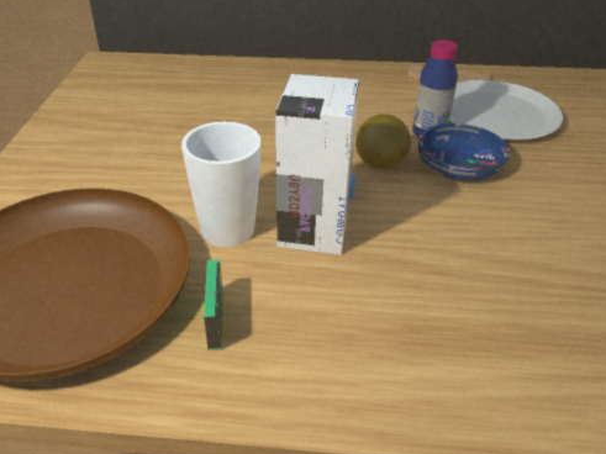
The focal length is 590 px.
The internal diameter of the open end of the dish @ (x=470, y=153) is 9.9 cm.
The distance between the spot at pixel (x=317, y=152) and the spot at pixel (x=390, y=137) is 17.7 cm.
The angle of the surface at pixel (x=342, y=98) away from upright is 90°.
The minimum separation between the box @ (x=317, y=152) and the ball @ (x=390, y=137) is 7.2 cm.
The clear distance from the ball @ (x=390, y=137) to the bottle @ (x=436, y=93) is 5.5 cm.
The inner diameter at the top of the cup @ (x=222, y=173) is 6.8 cm.
